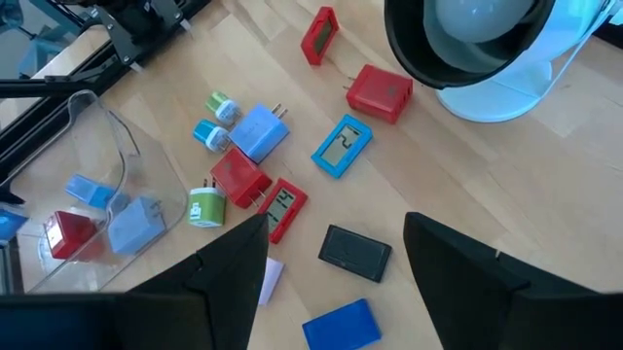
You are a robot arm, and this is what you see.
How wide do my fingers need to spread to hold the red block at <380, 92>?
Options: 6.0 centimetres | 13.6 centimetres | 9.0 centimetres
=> 6.0 centimetres
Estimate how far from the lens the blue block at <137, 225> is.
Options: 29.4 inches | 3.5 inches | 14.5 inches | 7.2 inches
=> 14.5 inches
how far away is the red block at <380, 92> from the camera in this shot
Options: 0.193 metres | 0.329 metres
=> 0.329 metres
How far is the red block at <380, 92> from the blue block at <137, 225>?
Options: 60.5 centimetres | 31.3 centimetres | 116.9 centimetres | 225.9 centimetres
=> 31.3 centimetres
